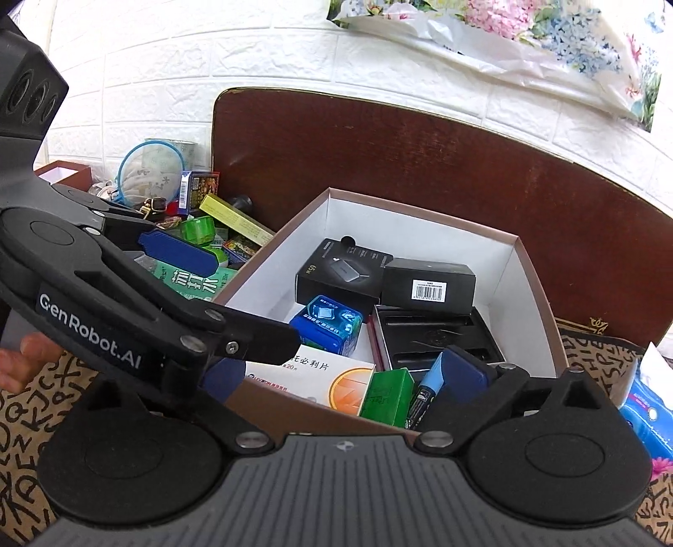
distant one of pixel (141,200), pixel (154,474): pixel (141,200)
viewer distance to pixel (514,204): 35.7 centimeters
pixel (349,354) camera distance: 31.3 centimeters
pixel (407,394) depth (from camera): 24.9 centimeters
camera depth of pixel (556,302): 40.1 centimeters
